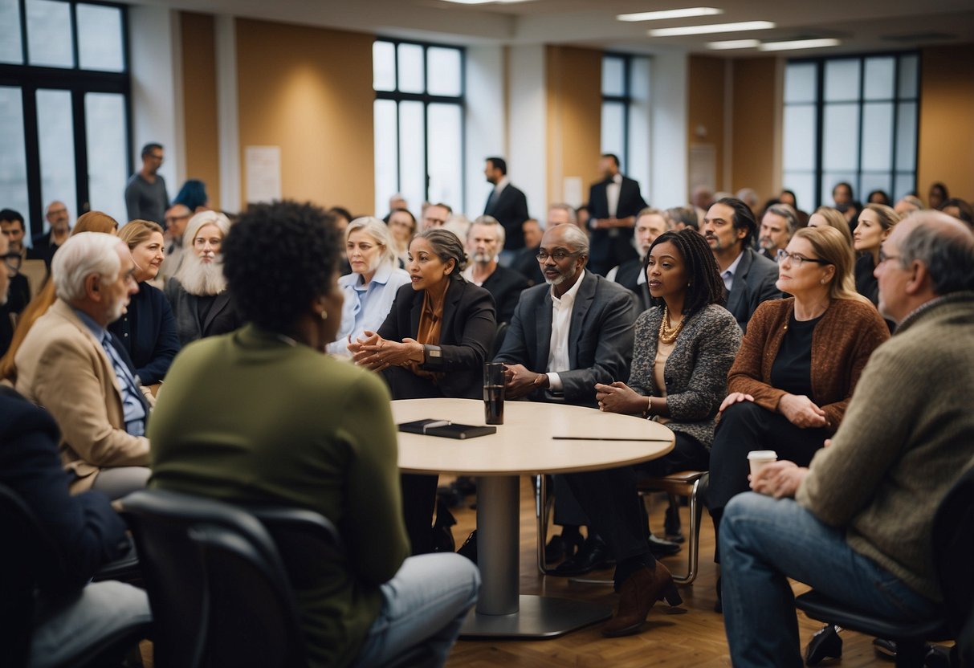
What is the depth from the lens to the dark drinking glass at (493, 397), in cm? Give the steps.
Edge pixels: (495, 362), (492, 425)
Real size across the line of sight ≈ 20.9 cm
Apparent size = sqrt((495 - 492)^2 + (425 - 362)^2) = 63 px
Focal length ≈ 1080 px
Depth = focal length * real size / apparent size = 1080 * 20.9 / 63 = 358.3 cm
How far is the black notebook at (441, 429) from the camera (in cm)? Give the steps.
Edge pixels: (398, 424), (492, 434)
Real size across the line of sight ≈ 30.0 cm
Apparent size = sqrt((492 - 398)^2 + (434 - 424)^2) = 95 px
Depth = focal length * real size / apparent size = 1080 * 30.0 / 95 = 341.1 cm
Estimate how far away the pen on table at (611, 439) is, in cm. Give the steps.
Edge pixels: (552, 438), (671, 440)
Real size across the line of sight ≈ 37.3 cm
Apparent size = sqrt((671 - 552)^2 + (440 - 438)^2) = 119 px
Depth = focal length * real size / apparent size = 1080 * 37.3 / 119 = 338.5 cm
